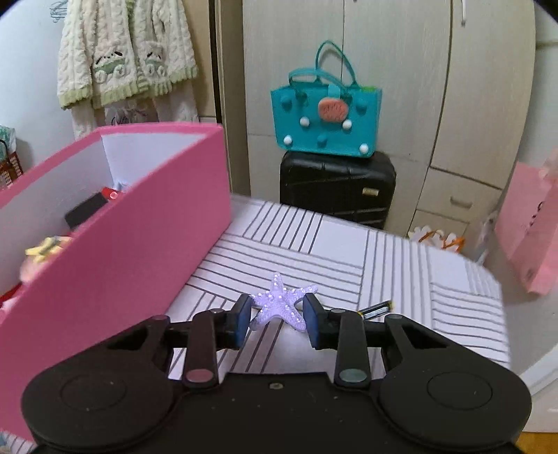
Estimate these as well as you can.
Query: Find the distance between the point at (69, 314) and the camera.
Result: 104 mm
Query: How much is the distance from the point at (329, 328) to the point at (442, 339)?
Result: 43 mm
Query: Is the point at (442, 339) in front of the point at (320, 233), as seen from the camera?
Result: yes
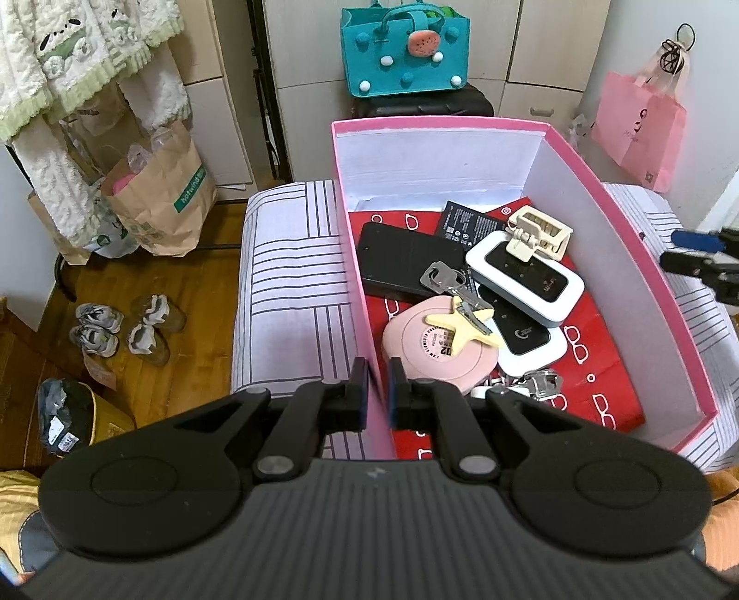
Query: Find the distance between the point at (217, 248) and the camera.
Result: 1105 mm
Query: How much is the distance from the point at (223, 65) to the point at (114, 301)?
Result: 921 mm
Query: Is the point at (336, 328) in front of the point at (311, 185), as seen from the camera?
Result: yes
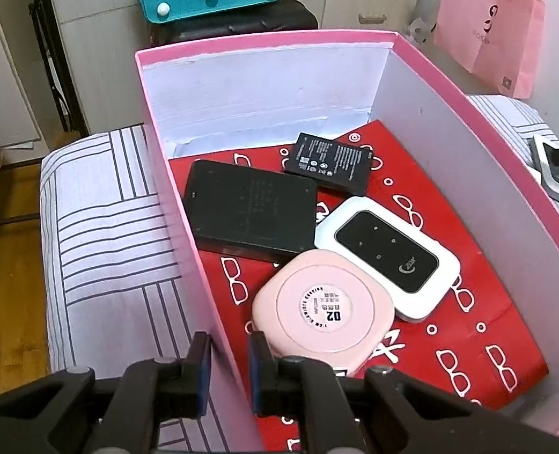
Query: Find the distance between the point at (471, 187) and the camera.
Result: 263 mm
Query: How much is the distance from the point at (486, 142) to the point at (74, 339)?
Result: 300 mm
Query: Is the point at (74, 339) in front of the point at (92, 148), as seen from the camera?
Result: yes
